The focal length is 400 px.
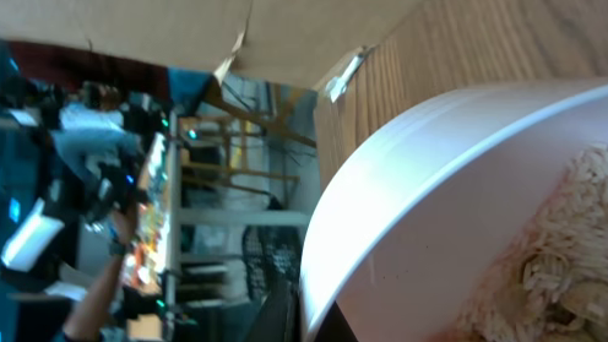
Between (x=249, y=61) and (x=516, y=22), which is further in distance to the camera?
(x=249, y=61)

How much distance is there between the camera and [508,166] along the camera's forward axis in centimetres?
10.4

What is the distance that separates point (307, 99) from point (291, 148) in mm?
333

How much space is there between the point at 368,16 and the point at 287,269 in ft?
6.855

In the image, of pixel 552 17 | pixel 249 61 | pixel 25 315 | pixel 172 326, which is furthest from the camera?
pixel 25 315

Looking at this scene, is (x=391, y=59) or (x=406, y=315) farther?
(x=391, y=59)

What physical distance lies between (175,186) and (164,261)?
244 millimetres

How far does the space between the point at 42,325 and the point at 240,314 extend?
188.7 cm

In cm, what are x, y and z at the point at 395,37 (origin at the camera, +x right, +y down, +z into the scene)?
(7.4, -10.8, 32.0)

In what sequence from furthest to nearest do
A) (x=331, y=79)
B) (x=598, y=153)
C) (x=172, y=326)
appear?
(x=172, y=326) > (x=331, y=79) > (x=598, y=153)

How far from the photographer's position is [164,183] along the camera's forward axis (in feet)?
4.465

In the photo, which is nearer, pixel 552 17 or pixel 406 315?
pixel 406 315

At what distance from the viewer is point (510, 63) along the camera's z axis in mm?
224

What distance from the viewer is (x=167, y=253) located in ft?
4.068

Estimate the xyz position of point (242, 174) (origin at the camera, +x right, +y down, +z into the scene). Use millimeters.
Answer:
(-411, 23, 2647)

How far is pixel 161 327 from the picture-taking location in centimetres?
117.5

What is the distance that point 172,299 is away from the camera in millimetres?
1196

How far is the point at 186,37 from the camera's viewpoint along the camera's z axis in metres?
0.304

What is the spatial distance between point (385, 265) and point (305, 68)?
274 mm

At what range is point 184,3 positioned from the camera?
272 mm

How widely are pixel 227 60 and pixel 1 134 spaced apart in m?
3.608

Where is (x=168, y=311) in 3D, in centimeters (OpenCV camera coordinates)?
(-39.8, 41.4, 117.4)

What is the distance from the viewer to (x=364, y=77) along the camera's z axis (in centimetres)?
35.4
